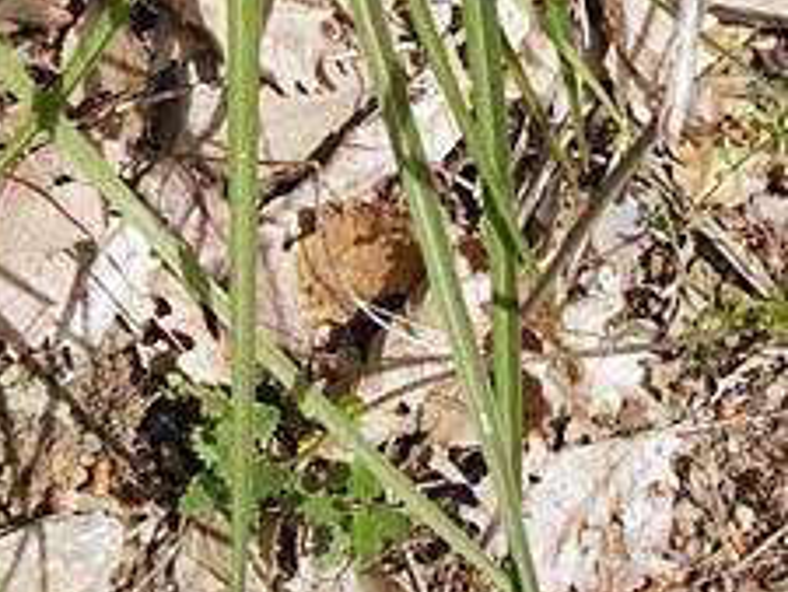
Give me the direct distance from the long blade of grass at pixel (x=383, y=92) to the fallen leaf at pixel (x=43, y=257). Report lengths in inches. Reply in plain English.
distance from the long blade of grass at pixel (x=383, y=92) to the fallen leaf at pixel (x=43, y=257) is roughly 8.0 in
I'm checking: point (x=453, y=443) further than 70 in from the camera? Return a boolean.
false
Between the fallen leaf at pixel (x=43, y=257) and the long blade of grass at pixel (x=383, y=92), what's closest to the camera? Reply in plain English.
When the fallen leaf at pixel (x=43, y=257) and the long blade of grass at pixel (x=383, y=92) are compared by distance to the camera, the closer is the long blade of grass.
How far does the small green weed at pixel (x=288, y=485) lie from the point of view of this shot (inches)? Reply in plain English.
The image puts the small green weed at pixel (x=288, y=485) at a depth of 34.9 in.
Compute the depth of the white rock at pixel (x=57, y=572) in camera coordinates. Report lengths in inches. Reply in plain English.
The camera is separated from the white rock at pixel (x=57, y=572) by 34.5 in.
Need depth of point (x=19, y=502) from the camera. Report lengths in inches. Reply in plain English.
The range from the camera to point (x=19, y=502) is 34.7 in.
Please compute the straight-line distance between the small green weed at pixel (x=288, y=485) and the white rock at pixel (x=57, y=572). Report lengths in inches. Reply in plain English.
The real-world distance between the small green weed at pixel (x=288, y=485) and the white rock at pixel (x=57, y=572) is approximately 3.1 in.
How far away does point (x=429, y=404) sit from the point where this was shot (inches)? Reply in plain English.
From where the picture was taken, point (x=429, y=404) is about 35.6 in away.
